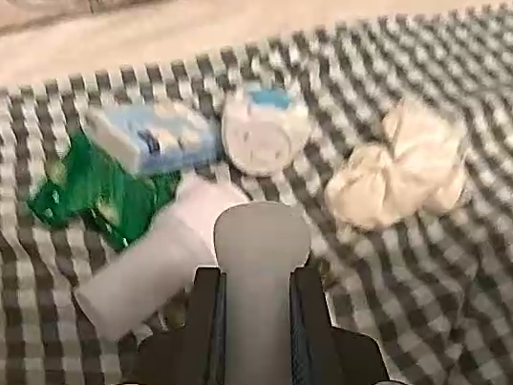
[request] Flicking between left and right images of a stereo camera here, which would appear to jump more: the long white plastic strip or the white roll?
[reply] The long white plastic strip
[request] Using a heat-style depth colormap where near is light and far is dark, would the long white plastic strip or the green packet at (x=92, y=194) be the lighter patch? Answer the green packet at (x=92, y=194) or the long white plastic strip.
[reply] The long white plastic strip
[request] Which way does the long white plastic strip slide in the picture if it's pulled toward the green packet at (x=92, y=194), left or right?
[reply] Left
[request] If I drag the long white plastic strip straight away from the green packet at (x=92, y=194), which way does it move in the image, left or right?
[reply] Right
